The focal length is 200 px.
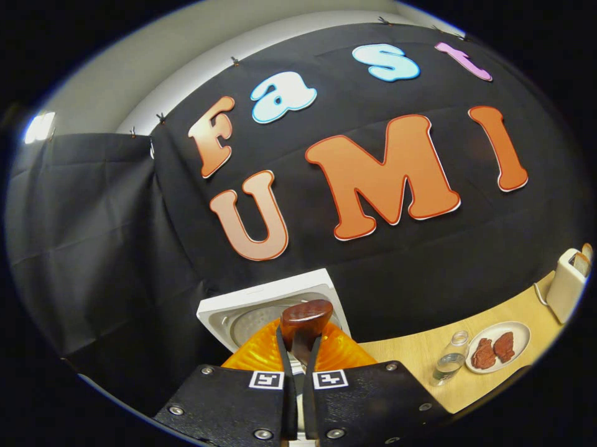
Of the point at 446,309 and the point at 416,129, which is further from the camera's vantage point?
the point at 446,309

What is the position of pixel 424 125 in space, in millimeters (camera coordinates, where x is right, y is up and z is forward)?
(349, 310, 403)

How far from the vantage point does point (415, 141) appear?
1.390 feet

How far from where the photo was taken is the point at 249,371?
6.2cm

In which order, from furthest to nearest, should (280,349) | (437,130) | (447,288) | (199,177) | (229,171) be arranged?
(199,177), (229,171), (447,288), (437,130), (280,349)

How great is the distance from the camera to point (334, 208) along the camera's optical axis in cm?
54.1

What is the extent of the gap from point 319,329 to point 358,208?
17.78 inches

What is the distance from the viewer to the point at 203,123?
0.68m

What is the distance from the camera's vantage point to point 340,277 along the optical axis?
1.881 ft

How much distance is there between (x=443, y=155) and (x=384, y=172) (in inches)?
7.61

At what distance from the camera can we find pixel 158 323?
55.2cm

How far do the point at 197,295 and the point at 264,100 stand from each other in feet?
3.17

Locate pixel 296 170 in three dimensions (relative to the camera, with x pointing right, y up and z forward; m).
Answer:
(-0.004, 0.176, 0.560)

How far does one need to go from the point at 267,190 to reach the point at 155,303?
69.3 cm

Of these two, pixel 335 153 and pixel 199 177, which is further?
pixel 199 177

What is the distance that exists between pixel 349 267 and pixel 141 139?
1.33 m

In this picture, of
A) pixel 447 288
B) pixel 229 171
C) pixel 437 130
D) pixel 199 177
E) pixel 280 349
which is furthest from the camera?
pixel 199 177

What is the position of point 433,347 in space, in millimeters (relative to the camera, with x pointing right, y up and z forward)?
(370, -382, 339)

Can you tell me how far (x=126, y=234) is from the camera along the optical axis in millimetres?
609

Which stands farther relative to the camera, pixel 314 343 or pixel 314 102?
pixel 314 102

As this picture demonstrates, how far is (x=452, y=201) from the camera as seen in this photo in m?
0.42

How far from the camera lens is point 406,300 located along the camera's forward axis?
1.662 feet

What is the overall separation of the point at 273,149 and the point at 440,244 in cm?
59.3
